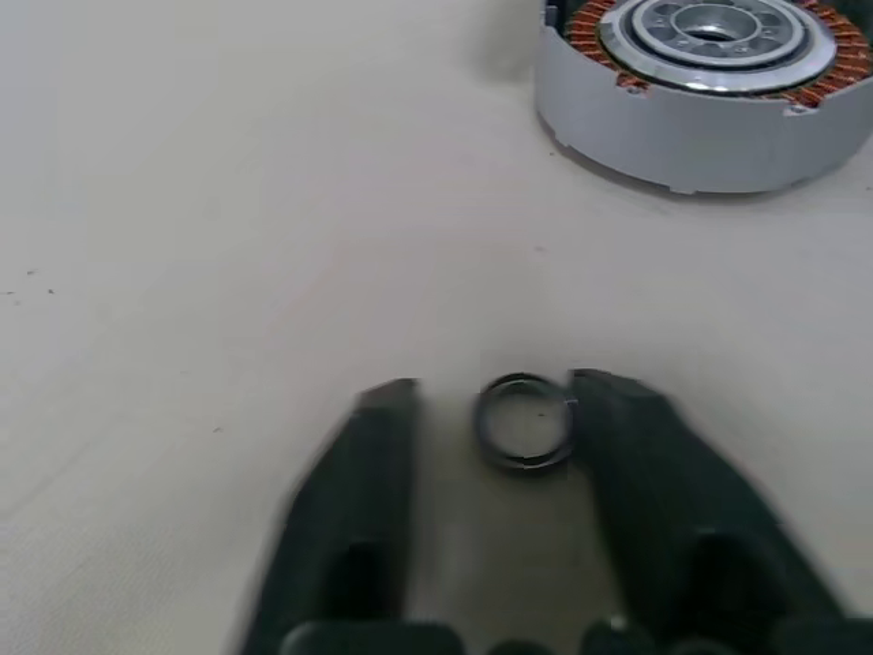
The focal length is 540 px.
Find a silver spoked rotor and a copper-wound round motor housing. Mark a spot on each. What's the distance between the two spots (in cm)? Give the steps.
Silver spoked rotor: at (711, 47), depth ~ 13.5 cm
Copper-wound round motor housing: at (734, 64), depth ~ 12.9 cm
Gap in the image plane ~ 0.8 cm
Depth gap = 13.5 - 12.9 = 0.6 cm
Straight-line distance = sqrt(gap in the image plane**2 + depth gap**2) = sqrt(0.8**2 + 0.6**2) = 1.0 cm
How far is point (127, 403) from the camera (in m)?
0.107
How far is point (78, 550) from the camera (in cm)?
9.2
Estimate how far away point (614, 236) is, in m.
0.129
